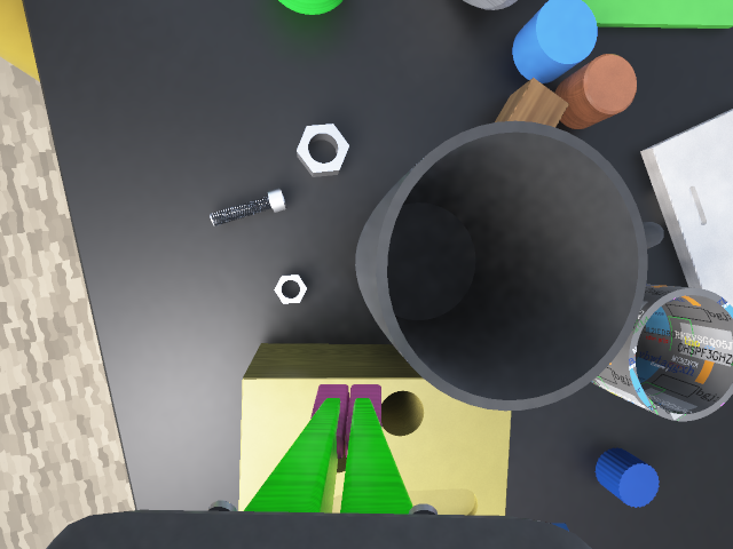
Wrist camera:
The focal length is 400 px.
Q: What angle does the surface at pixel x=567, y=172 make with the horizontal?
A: around 89°
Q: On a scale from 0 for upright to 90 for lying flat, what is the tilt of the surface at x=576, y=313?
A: around 2°
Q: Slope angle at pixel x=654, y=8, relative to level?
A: around 0°
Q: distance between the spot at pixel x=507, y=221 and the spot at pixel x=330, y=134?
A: around 4.2 inches
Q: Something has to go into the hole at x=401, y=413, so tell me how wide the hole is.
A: around 0.8 inches
